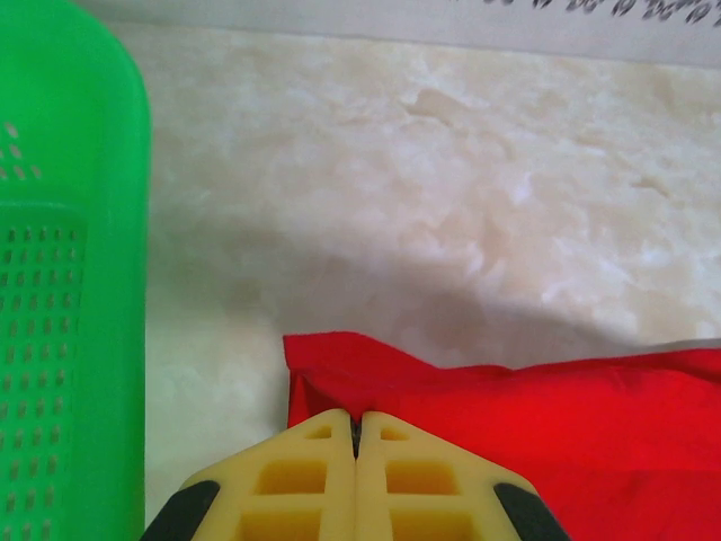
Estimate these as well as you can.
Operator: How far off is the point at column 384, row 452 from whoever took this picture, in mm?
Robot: 73
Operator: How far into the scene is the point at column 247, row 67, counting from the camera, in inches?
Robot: 10.9
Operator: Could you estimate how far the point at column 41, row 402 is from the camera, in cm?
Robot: 18.8
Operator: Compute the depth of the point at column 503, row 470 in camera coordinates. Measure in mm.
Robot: 68
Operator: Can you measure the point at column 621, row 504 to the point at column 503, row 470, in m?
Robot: 0.185
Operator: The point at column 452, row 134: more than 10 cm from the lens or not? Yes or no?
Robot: yes
